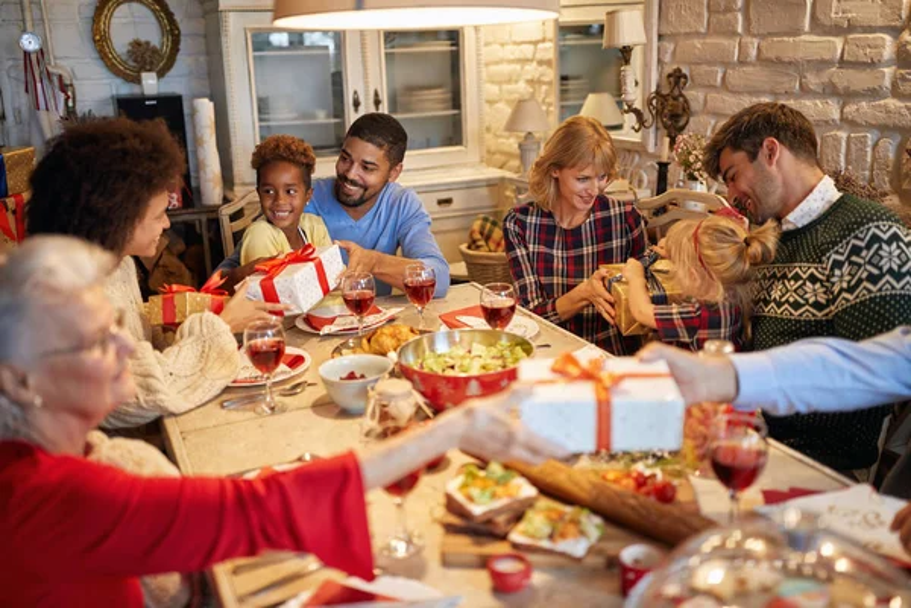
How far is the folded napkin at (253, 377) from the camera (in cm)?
197.3
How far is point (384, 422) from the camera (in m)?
1.374
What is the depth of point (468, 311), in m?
2.340
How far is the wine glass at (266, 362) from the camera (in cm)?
171.9
